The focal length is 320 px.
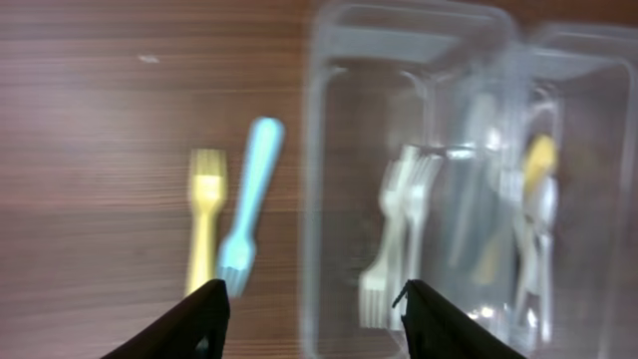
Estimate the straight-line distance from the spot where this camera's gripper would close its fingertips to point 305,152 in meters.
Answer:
0.204

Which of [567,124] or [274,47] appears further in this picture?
[567,124]

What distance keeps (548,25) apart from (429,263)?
10.30 inches

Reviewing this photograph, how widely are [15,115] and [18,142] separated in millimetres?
21

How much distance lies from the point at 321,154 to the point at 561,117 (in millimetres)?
249

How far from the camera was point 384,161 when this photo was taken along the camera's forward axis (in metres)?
0.301

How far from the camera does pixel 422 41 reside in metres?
0.296

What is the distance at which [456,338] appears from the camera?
0.203 ft

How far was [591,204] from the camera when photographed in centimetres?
33.9

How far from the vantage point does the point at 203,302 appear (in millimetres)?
77

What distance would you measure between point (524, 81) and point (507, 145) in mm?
65

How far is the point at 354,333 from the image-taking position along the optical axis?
0.312 metres

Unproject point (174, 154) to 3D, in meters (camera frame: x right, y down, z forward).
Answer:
(-0.123, -0.022, 0.275)

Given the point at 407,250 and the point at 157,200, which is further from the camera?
the point at 407,250

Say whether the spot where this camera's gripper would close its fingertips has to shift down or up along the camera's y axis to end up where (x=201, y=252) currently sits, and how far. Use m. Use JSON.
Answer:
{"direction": "down", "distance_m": 0.029}

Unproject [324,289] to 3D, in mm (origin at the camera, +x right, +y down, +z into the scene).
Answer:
(4, 103, 304)

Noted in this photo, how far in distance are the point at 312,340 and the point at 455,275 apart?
0.153m

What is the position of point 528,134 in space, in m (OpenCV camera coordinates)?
(0.209, -0.046, 0.320)

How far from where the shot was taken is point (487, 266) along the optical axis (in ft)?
1.064

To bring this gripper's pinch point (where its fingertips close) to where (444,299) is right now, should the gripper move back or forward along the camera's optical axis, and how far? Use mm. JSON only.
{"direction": "back", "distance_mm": 17}

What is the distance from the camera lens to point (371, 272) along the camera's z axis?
1.013 feet

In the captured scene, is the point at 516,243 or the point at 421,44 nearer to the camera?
the point at 421,44

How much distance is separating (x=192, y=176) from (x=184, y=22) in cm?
12.8

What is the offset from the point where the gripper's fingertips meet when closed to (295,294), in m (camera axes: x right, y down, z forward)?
(-0.021, 0.073, 0.205)

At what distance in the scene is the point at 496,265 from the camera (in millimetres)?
326
